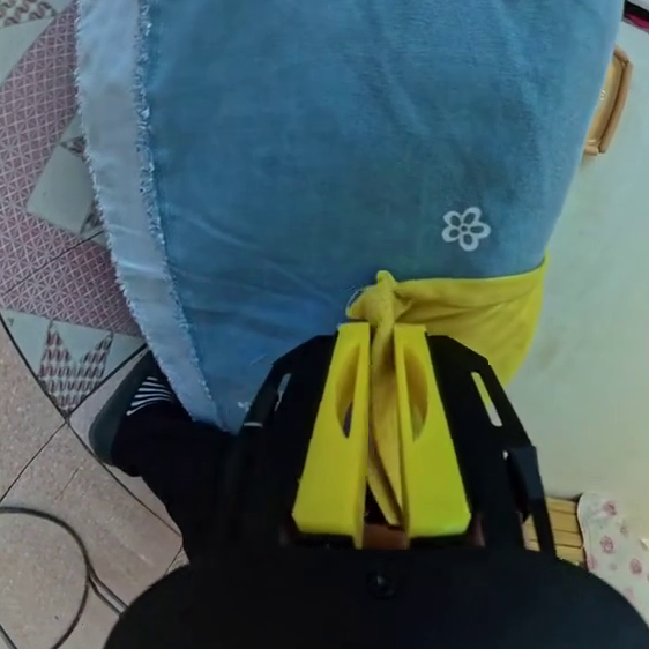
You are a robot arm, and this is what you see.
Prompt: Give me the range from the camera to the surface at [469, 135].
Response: About 145 mm.

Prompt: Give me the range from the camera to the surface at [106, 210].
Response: About 310 mm.

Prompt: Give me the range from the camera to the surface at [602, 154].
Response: About 869 mm.

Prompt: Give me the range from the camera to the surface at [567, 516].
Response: About 1854 mm.

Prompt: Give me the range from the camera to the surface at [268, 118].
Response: About 182 mm.

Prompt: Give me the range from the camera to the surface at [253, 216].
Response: About 231 mm.

